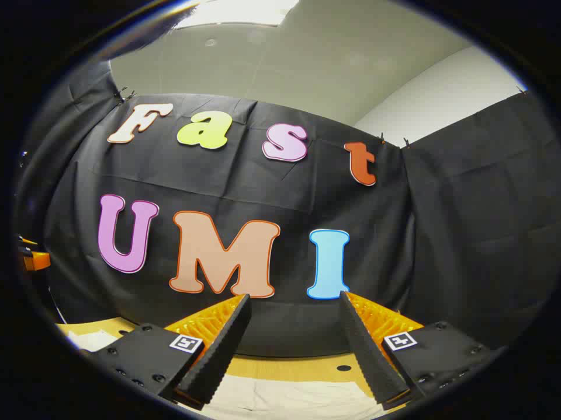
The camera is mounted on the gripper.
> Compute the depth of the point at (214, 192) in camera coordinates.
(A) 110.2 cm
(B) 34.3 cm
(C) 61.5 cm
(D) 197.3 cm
C
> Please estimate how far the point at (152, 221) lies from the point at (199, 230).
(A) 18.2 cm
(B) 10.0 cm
A
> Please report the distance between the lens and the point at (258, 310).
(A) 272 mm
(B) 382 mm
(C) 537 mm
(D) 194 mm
C
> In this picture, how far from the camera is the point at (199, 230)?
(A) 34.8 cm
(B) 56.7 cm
B
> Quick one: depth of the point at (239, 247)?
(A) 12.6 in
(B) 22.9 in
B
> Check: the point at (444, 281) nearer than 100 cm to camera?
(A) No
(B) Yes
B
